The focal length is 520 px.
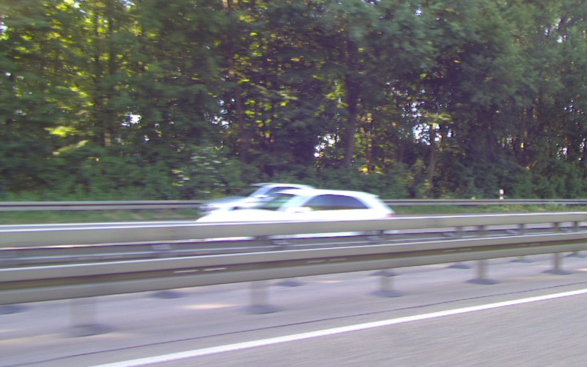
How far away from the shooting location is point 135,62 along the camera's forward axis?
23.7m

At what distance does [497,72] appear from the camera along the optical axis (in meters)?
26.7

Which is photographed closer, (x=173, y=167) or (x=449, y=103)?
(x=173, y=167)

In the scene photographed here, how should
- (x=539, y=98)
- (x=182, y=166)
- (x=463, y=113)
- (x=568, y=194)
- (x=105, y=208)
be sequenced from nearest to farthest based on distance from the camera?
(x=105, y=208), (x=182, y=166), (x=463, y=113), (x=568, y=194), (x=539, y=98)

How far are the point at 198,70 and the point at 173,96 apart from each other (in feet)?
5.16

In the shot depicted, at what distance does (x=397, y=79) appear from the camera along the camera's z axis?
32278mm

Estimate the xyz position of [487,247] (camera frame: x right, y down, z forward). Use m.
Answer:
(2.96, 0.94, 7.95)

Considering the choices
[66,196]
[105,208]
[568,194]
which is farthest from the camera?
[568,194]

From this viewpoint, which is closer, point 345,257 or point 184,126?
point 345,257

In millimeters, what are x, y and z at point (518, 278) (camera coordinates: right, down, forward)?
(3516, 1423, 8168)

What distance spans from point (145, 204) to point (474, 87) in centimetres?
1805

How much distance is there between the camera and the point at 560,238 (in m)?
9.05

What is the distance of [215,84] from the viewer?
23946 millimetres

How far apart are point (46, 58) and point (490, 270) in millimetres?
18400

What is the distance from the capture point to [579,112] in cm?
3668

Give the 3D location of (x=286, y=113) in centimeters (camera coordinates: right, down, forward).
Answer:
(-37, -333, 2594)

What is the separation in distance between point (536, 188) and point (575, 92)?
24.4 feet

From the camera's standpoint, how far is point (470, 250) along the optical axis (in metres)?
7.79

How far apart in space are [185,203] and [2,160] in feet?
23.4

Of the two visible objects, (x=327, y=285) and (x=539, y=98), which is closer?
(x=327, y=285)

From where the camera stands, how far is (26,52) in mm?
20699

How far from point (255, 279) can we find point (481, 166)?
3270 cm

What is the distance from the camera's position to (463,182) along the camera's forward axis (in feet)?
140
